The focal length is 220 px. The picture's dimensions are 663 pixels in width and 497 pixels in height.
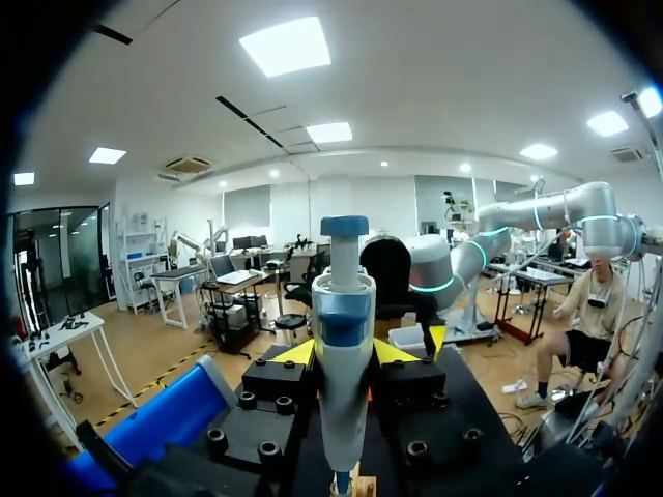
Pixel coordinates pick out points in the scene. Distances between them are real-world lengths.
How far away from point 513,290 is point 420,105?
3644 mm

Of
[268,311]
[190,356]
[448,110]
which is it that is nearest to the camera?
[190,356]

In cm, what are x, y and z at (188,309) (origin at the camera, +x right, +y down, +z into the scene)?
(-271.3, 88.5, 310.3)

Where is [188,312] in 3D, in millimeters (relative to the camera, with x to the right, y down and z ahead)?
(-2586, 895, 2948)

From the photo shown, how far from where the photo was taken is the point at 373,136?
9.871 ft

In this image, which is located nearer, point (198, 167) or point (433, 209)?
point (198, 167)

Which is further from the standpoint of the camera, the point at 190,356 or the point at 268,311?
the point at 268,311

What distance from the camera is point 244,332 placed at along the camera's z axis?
7.849 feet

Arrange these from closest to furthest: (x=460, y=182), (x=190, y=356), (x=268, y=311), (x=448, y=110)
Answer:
(x=190, y=356)
(x=448, y=110)
(x=268, y=311)
(x=460, y=182)

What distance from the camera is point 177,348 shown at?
72.42 inches

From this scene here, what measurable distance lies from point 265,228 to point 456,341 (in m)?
5.044

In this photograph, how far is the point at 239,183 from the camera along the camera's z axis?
4.834 meters

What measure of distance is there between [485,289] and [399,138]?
3240mm

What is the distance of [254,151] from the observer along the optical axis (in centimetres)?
322.5

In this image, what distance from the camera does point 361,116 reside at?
2361mm

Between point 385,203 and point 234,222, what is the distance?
408.4 cm

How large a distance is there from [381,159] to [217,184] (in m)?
3.936

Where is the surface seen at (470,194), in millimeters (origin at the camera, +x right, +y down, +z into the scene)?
(3383, -1706, 4908)

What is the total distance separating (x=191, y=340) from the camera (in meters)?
2.091

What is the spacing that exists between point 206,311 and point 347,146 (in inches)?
134.96

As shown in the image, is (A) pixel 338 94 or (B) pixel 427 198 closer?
(A) pixel 338 94

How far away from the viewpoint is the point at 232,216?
18.184ft

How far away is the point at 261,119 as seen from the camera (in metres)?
2.175
